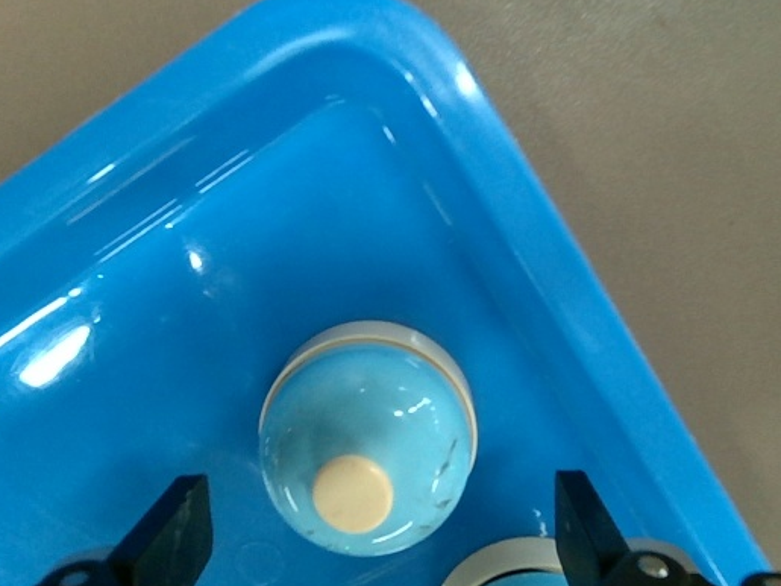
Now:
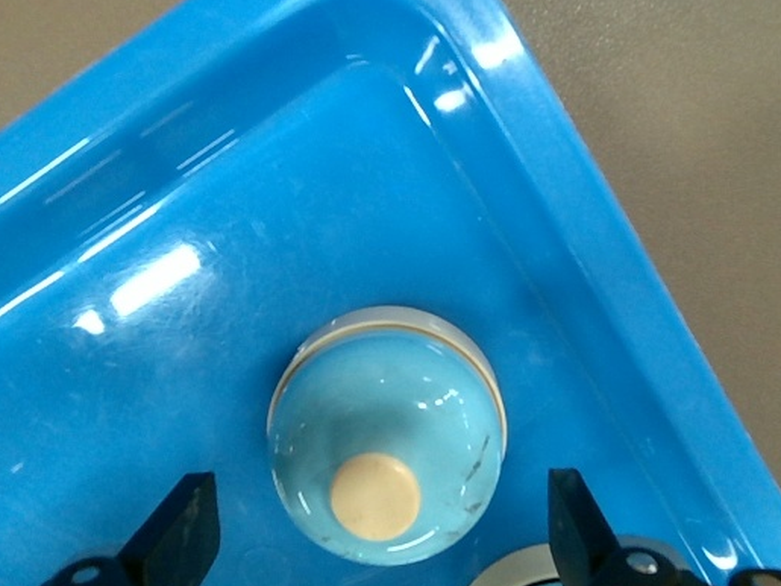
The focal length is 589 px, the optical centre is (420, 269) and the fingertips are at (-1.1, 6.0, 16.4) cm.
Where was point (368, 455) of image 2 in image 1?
[347, 457]
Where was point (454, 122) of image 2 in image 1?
[425, 155]
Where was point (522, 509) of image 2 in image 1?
[500, 504]
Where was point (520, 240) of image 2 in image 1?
[487, 261]
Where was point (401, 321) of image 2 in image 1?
[379, 335]
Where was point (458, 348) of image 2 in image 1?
[431, 359]
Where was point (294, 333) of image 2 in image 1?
[286, 344]
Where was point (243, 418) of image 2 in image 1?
[239, 421]
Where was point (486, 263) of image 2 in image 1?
[457, 281]
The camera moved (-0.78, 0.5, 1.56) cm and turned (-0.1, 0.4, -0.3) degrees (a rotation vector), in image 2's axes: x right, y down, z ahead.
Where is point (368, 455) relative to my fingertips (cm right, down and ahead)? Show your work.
Same point in image 1: (347, 457)
Lens distortion: small
Without the rotation = (347, 457) rotated by (0.1, -0.4, 0.3) degrees = (342, 456)
Disparity in x = 342 - 368 = -26 px
Pixels from centre = 342 - 420 = -78 px
Depth = (focal length * move right - pixels from centre * move ahead) / disparity = (589 * (-0.78) - (-78) * 1.56) / (-26) = (-459.42 - (-121.68)) / (-26) = -337.74 / (-26) = 13.0 cm
Right of the camera = (x - centre x) * depth / focal length = (368 - 420) * 13.0 / 589 = -1.1 cm
Down from the camera = (y - centre y) * depth / focal length = (455 - 269) * 13.0 / 589 = 4.1 cm
Offset = (right, down, depth) - fingertips = (-1.1, 4.1, 13.0) - (-1.1, 6.0, 16.4) = (0.0, -1.9, -3.4) cm
If I closed now, would that point be between the fingertips? no
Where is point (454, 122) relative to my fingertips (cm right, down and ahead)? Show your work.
Same point in image 1: (425, 155)
Lens distortion: small
Without the rotation = (425, 155) rotated by (0.1, -0.4, 0.3) degrees = (421, 154)
Disparity in x = 421 - 454 = -33 px
Pixels from centre = 421 - 420 = 1 px
Depth = (focal length * move right - pixels from centre * move ahead) / disparity = (589 * (-0.78) - 1 * 1.56) / (-33) = (-459.42 - 1.56) / (-33) = -460.98 / (-33) = 14.0 cm
Right of the camera = (x - centre x) * depth / focal length = (454 - 420) * 14.0 / 589 = 0.8 cm
Down from the camera = (y - centre y) * depth / focal length = (122 - 269) * 14.0 / 589 = -3.5 cm
Offset = (right, down, depth) - fingertips = (0.8, -3.5, 14.0) - (-1.1, 6.0, 16.4) = (1.9, -9.5, -2.4) cm
If I closed now, would that point be between the fingertips? no
